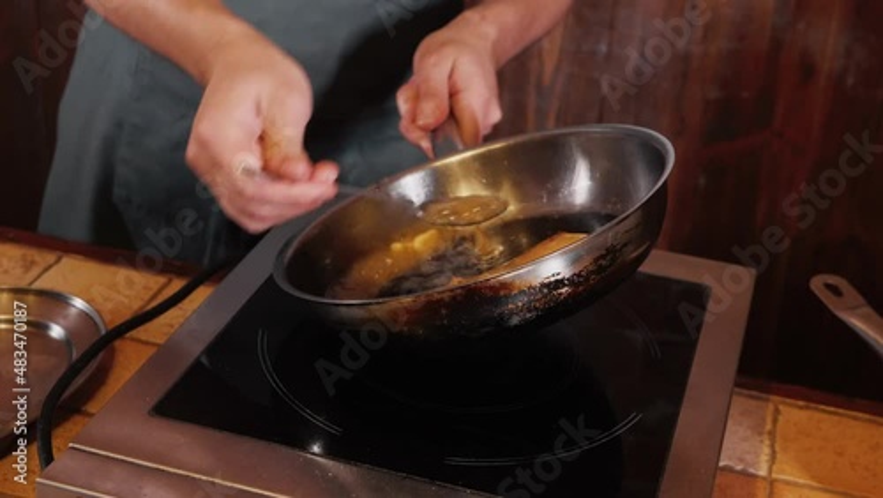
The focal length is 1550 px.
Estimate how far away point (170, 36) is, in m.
1.040
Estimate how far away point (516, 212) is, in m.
0.990
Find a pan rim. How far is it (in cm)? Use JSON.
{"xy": [458, 156], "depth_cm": 98.8}
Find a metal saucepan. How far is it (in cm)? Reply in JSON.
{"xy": [539, 211], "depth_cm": 99.0}
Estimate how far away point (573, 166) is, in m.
0.989
